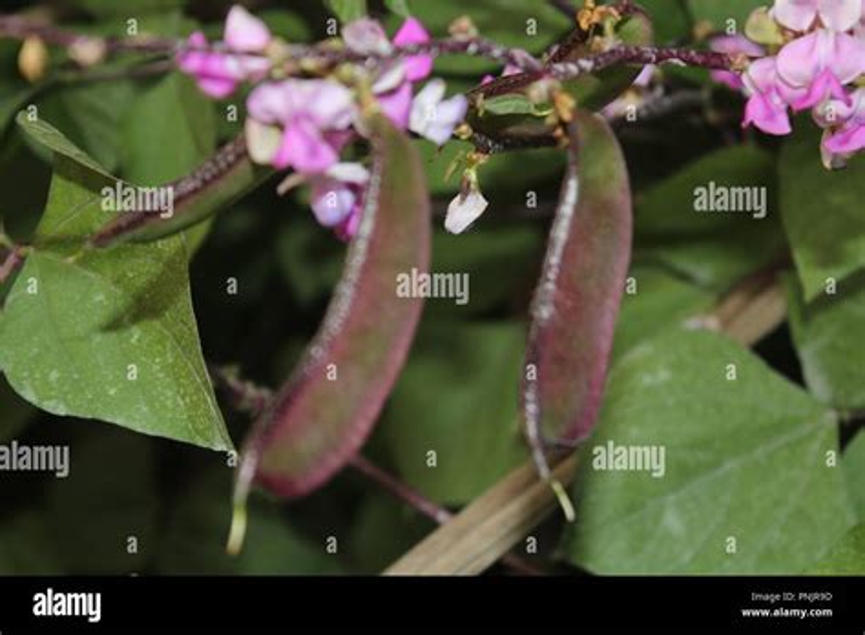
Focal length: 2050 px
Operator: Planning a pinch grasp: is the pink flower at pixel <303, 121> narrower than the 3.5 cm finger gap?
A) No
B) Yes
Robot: B
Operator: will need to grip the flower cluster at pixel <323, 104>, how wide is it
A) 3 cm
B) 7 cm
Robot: A
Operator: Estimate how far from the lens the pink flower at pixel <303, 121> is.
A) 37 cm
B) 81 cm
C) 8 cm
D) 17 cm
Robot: A
